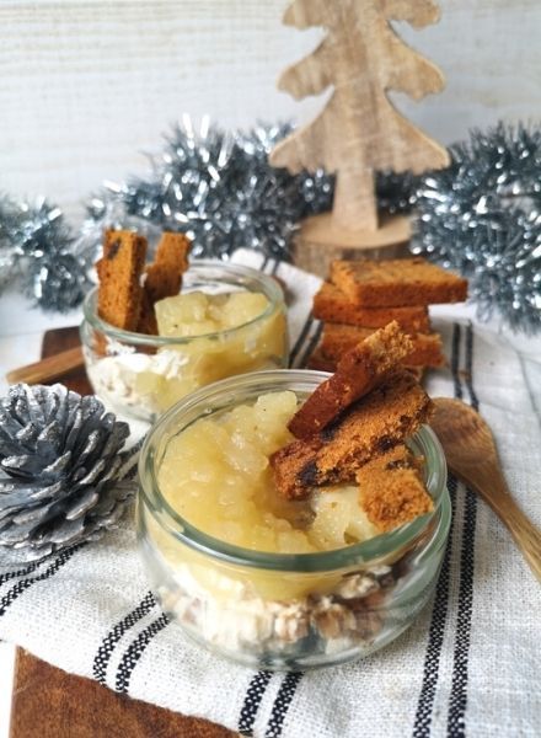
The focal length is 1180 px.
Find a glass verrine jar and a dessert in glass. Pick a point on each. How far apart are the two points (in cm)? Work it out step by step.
Glass verrine jar: pixel (284, 584), depth: about 30.6 cm
Dessert in glass: pixel (292, 519), depth: about 33.3 cm
Gap in the image plane: about 1.4 cm
Depth gap = 33.3 - 30.6 = 2.7 cm
Total distance = sqrt(gap in the image plane^2 + depth gap^2) = sqrt(1.4^2 + 2.7^2) = 3.0 cm
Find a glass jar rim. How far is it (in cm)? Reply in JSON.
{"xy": [277, 559], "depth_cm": 30.3}
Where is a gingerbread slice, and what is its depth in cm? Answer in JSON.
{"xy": [353, 437], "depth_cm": 33.5}
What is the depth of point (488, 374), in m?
0.474
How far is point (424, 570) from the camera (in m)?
0.325
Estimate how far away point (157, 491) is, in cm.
33.0
